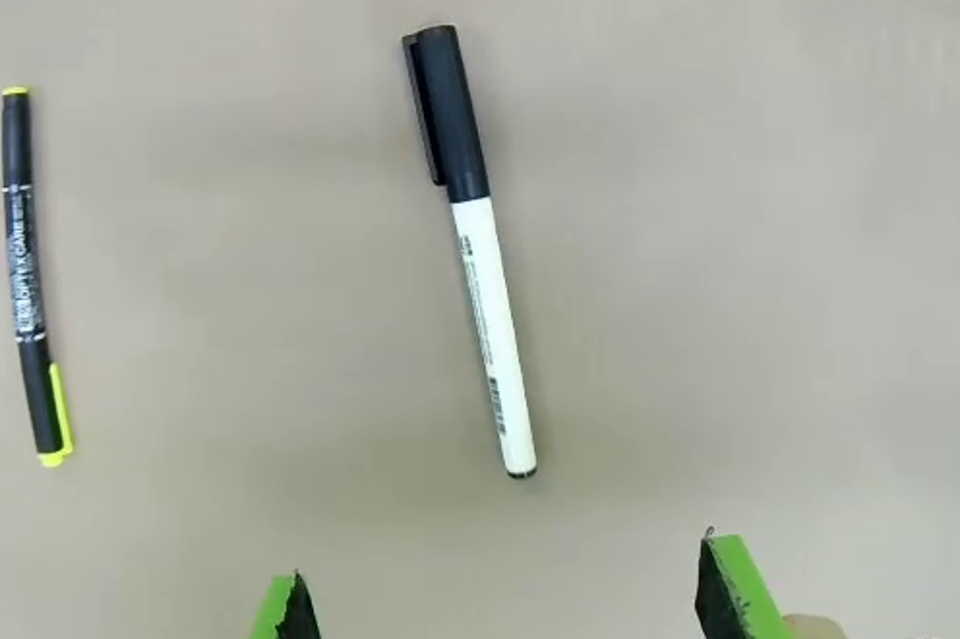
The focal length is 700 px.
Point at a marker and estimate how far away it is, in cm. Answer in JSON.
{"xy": [432, 53], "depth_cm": 18.4}
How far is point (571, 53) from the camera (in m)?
0.191
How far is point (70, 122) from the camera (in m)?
0.200
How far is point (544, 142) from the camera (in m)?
0.199
